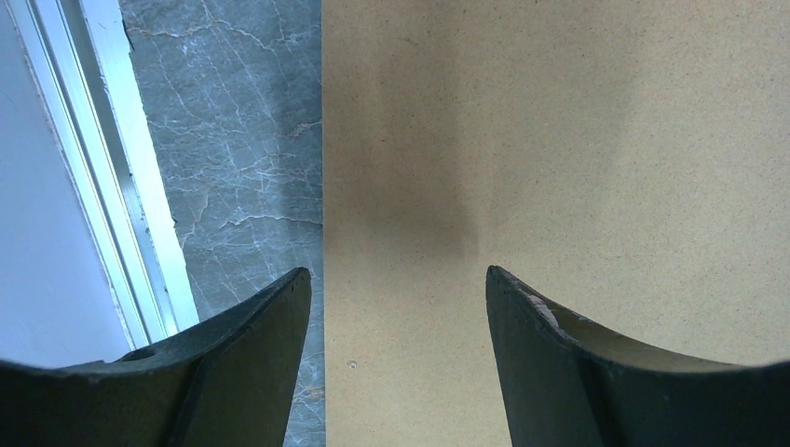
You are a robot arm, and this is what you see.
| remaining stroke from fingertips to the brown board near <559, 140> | 34 millimetres |
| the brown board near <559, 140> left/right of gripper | right |
